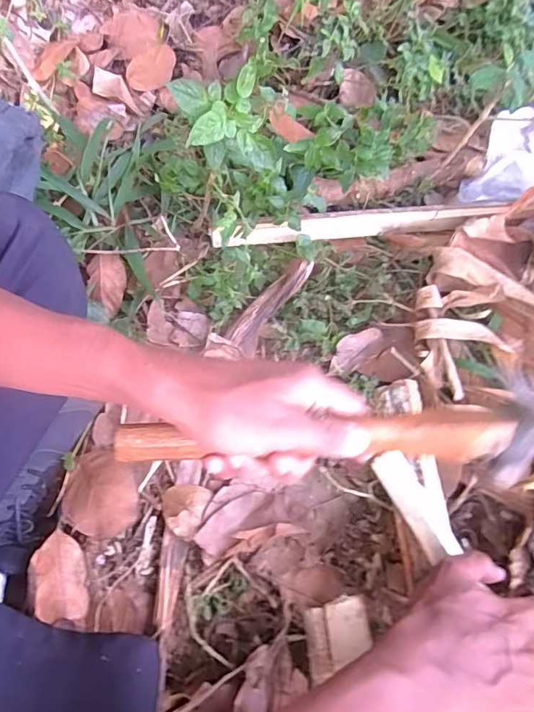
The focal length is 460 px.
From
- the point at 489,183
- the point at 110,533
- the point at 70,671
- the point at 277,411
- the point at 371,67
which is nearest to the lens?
the point at 277,411

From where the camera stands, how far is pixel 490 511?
1.467 ft

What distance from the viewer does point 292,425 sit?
0.26 m

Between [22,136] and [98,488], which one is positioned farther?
[22,136]

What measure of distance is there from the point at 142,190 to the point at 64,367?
415mm

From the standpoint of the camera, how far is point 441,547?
40.0 centimetres

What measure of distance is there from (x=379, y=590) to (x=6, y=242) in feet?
1.41

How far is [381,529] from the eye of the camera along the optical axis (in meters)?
0.45

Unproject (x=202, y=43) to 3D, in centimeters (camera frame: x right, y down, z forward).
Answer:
(-10.1, -48.3, 69.4)

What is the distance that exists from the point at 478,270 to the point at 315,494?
293mm

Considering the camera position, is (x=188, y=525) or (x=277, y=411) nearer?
(x=277, y=411)

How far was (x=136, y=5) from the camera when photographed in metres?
0.74

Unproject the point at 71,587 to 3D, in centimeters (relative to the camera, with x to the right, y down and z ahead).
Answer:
(-16.6, 19.5, 40.0)

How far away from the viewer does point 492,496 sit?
1.480 feet

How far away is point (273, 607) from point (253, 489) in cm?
10.2

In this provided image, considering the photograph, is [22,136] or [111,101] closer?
[22,136]

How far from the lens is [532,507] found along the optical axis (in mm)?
430

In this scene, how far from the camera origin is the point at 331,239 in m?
0.60

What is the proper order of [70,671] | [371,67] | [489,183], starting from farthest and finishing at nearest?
1. [371,67]
2. [489,183]
3. [70,671]

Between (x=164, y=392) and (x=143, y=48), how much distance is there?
677mm

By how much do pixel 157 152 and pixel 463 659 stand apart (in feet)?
2.03

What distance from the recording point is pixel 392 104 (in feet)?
1.89

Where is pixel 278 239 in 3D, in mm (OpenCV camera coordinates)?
(14, -149, 587)
